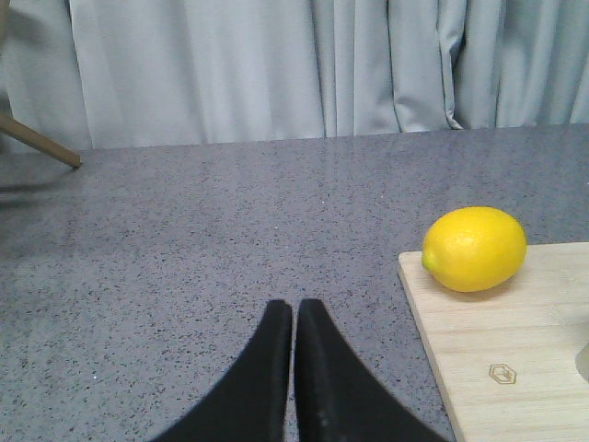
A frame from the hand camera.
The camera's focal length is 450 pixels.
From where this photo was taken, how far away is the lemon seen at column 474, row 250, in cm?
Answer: 34.1
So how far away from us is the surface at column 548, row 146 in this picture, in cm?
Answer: 64.0
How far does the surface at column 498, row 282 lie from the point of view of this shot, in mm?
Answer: 352
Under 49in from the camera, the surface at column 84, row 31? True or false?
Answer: true
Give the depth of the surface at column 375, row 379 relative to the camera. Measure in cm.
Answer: 7.9
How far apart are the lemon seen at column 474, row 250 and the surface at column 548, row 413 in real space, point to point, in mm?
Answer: 114
